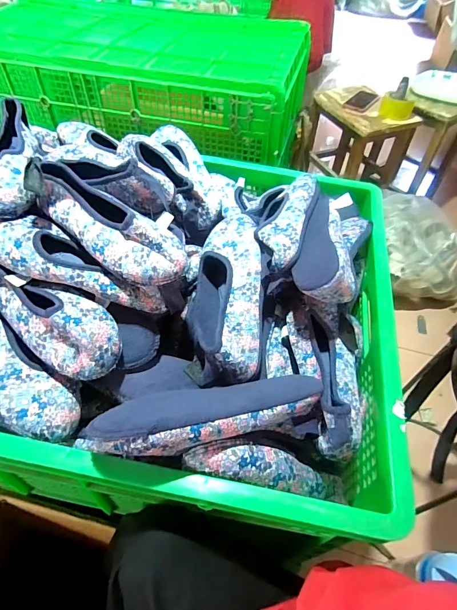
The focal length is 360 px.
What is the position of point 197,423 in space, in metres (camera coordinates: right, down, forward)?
(-0.031, 0.120, 0.367)

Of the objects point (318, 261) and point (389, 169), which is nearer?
point (318, 261)

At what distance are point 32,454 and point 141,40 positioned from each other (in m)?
1.06

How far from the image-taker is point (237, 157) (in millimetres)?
955

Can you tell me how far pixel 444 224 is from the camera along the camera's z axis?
124.8 centimetres

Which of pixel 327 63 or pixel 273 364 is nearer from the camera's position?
pixel 273 364

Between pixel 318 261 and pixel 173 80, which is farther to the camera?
pixel 173 80

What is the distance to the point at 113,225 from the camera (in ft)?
1.53

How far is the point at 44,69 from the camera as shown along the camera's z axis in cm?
89.7

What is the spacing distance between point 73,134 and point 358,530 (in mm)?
839

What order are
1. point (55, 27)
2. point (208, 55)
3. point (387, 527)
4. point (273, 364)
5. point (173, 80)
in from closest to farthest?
point (387, 527) < point (273, 364) < point (173, 80) < point (208, 55) < point (55, 27)

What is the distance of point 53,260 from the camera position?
46.4 cm

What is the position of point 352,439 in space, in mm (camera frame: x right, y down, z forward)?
(150, 162, 436)

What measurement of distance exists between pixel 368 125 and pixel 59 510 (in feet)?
4.28

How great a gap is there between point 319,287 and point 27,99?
3.198 feet

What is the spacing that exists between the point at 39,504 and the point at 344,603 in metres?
0.49

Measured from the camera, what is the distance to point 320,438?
446 mm

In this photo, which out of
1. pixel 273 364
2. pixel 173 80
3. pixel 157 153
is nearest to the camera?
pixel 273 364

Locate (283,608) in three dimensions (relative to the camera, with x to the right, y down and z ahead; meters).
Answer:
(0.060, 0.331, 0.394)

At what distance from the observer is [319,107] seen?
127.9cm

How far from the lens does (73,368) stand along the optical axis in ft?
1.44

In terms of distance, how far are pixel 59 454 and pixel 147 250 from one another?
25.5 centimetres

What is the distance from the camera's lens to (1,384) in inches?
16.77
